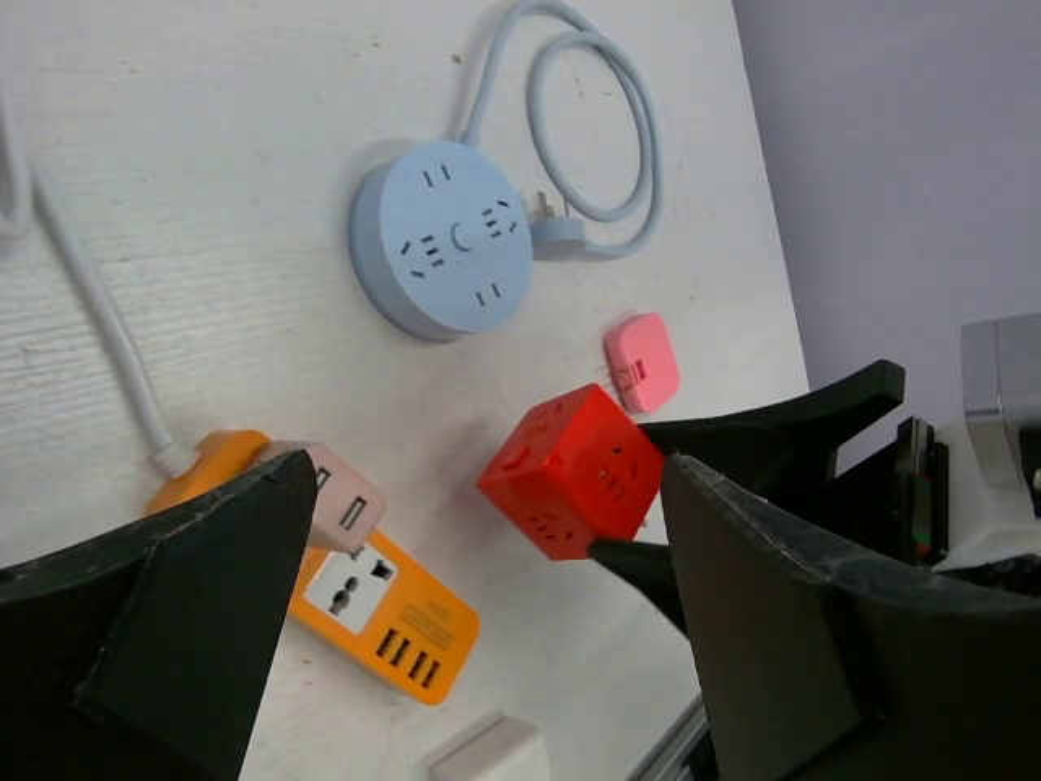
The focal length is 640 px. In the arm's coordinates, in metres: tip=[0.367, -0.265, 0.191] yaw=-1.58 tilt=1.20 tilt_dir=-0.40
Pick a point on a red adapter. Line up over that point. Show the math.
Red adapter: at (576, 472)
Where the gripper would land: (220, 479)
Error right in the picture: about 0.115 m
Error up in the picture: about 0.004 m
Picture right, in the arm's axes = (cos(yaw), sin(yaw)) = (cos(-1.58), sin(-1.58)) = (-0.009, -1.000)
Picture up, in the arm's axes = (-sin(yaw), cos(yaw)) = (1.000, -0.009)
Move = error right * picture right + error up * picture up = 0.115 * (-0.009, -1.000) + 0.004 * (1.000, -0.009) = (0.003, -0.115) m
Target = tip + move = (0.367, -0.265) + (0.003, -0.115) = (0.370, -0.380) m
Length of the move = sqrt(0.003^2 + (-0.115)^2) = 0.115 m
Already lined up (within 0.02 m)? 0.115 >= 0.02, so no
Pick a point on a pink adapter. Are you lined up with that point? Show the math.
Pink adapter: at (638, 345)
Where the gripper would land: (220, 479)
Error right in the picture: about 0.267 m
Error up in the picture: about 0.097 m
Picture right, in the arm's axes = (cos(yaw), sin(yaw)) = (cos(-1.58), sin(-1.58)) = (-0.009, -1.000)
Picture up, in the arm's axes = (-sin(yaw), cos(yaw)) = (1.000, -0.009)
Move = error right * picture right + error up * picture up = 0.267 * (-0.009, -1.000) + 0.097 * (1.000, -0.009) = (0.095, -0.268) m
Target = tip + move = (0.367, -0.265) + (0.095, -0.268) = (0.462, -0.533) m
Length of the move = sqrt(0.095^2 + (-0.268)^2) = 0.284 m
Lined up (within 0.02 m)? 0.284 >= 0.02, so no
